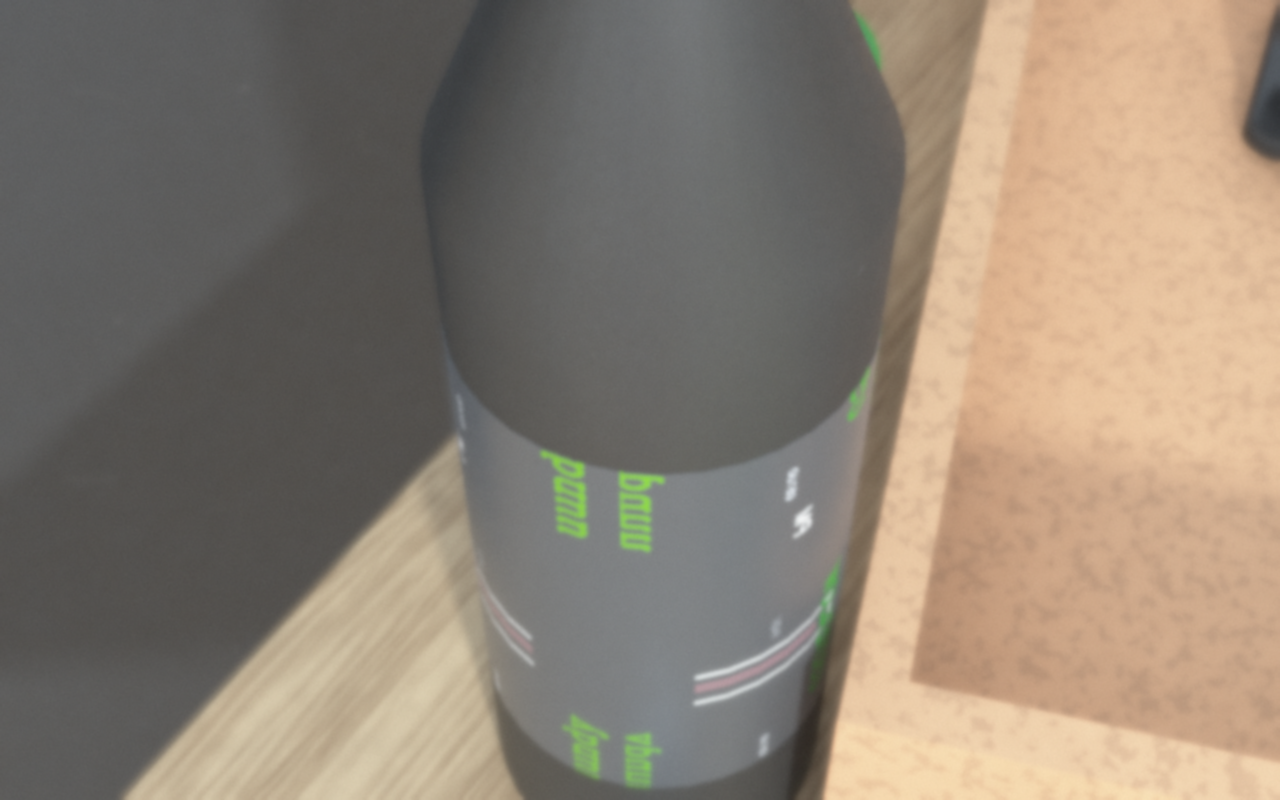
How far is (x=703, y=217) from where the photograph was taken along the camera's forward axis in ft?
0.80

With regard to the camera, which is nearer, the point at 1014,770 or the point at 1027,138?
the point at 1014,770

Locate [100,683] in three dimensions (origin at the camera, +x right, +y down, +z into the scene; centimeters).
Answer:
(-22.5, 11.8, 73.6)

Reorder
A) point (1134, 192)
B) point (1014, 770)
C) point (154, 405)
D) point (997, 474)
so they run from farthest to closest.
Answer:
point (154, 405) > point (1134, 192) > point (997, 474) > point (1014, 770)

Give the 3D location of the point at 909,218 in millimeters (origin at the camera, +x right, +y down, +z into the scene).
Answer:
(80, -54, 523)

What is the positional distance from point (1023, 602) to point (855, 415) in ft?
0.51

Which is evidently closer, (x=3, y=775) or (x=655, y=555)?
(x=655, y=555)

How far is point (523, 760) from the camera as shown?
38.8 cm

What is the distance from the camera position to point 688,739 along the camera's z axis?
1.148 ft

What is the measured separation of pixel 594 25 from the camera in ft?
0.77

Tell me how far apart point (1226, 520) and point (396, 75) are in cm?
40.6

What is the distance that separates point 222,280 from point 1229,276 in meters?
0.38

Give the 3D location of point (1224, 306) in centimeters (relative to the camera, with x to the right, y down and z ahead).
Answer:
(16.4, -2.6, 49.4)

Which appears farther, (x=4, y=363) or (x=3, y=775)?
(x=3, y=775)

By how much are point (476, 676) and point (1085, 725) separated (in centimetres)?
15.6

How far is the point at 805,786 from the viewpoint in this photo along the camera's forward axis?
1.343ft

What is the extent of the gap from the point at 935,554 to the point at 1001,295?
92mm

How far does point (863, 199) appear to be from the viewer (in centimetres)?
25.8

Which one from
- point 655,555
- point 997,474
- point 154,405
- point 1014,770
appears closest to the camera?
point 655,555

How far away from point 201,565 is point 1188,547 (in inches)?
18.05

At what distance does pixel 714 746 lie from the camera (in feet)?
1.16

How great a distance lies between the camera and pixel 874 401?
1.576ft

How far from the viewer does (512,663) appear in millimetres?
354
